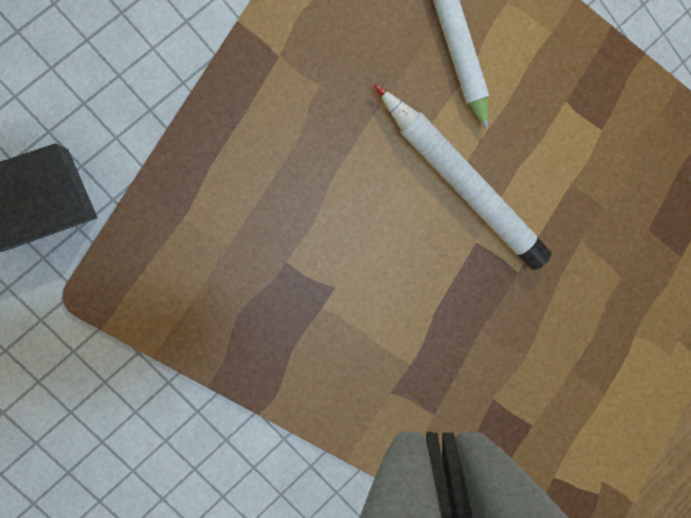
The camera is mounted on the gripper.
Q: The point at (307, 144): more than 600 millimeters from the lens or not? True or false?
A: False
Q: What's the distance between the marker @ (467, 182) and the point at (583, 239) (mm)? Number only.
A: 94
Q: What's the length of the vector from the block @ (25, 197) to the point at (307, 144) (mm)? Number only.
A: 145
Q: At what distance from the camera does the marker @ (467, 182) appear (mm)? Number only.
A: 367
Q: How far is the block @ (25, 197) from me, looking through this camera (mm)? Number only.
A: 314
